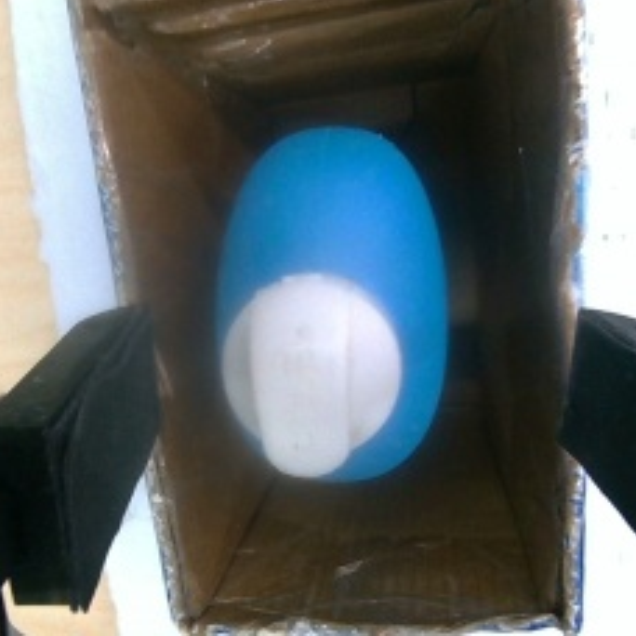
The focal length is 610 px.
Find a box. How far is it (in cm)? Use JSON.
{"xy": [235, 54], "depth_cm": 19.0}
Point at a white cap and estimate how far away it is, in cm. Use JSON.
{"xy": [313, 352], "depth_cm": 10.0}
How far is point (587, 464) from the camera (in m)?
0.09
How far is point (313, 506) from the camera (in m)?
0.21
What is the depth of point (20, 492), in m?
0.07
